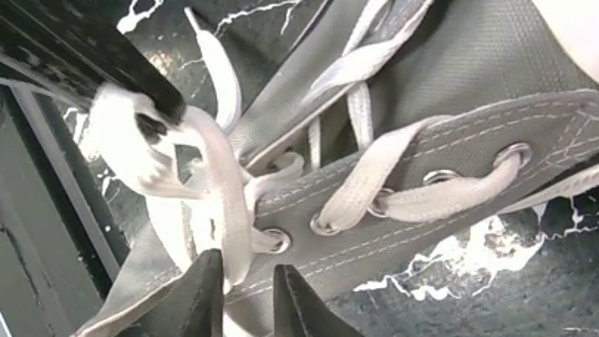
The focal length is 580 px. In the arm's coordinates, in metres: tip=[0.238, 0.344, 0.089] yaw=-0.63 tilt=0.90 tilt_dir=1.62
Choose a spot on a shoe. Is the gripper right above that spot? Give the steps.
Shoe: at (514, 46)
Going straight down, the gripper lands at: (257, 268)
Offset right in the picture ≈ 0.054 m
Offset up in the picture ≈ 0.057 m
Picture right, in the arm's axes = (cos(yaw), sin(yaw)) = (cos(-0.63), sin(-0.63)) = (0.808, -0.589)
Picture up, in the arm's axes = (-sin(yaw), cos(yaw)) = (0.589, 0.808)
Move = offset right × picture right + offset up × picture up = 0.054 × (0.808, -0.589) + 0.057 × (0.589, 0.808) = (0.077, 0.014) m
Target = tip + move = (0.238, 0.344) + (0.077, 0.014) = (0.315, 0.358) m
Distance to move = √(0.077² + 0.014²) = 0.078 m
Lined up (within 0.02 m)? 0.078 ≥ 0.02, so no
